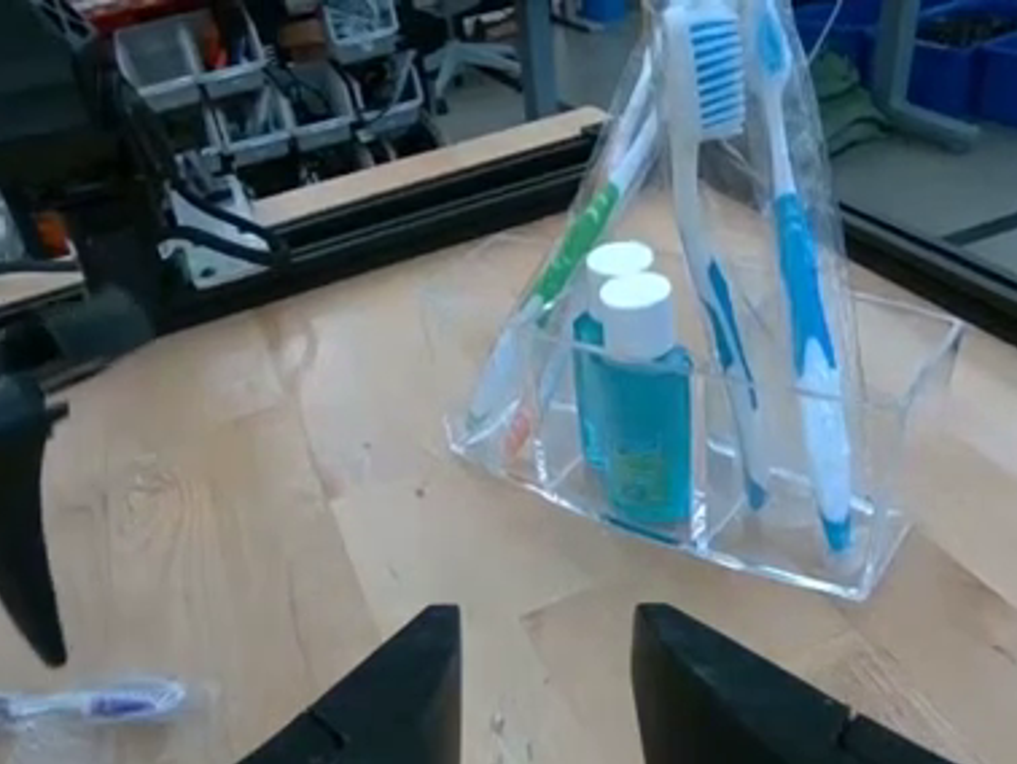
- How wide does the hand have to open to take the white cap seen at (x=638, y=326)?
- 2cm
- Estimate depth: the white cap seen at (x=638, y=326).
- 27cm
